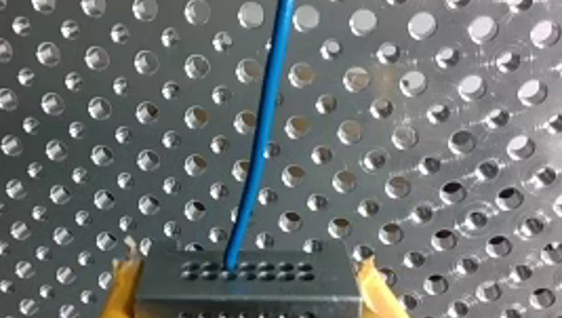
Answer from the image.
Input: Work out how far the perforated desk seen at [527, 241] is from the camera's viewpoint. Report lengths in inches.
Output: Roughly 9.7 in.
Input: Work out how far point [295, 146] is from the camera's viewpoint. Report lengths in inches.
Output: Roughly 9.7 in.
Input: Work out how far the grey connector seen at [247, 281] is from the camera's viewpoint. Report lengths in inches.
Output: Roughly 4.8 in.
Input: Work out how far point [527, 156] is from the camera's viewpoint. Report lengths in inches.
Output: Roughly 9.3 in.
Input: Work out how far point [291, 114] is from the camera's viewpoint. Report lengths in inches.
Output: Roughly 9.6 in.
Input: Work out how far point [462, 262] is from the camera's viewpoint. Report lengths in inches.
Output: Roughly 10.0 in.
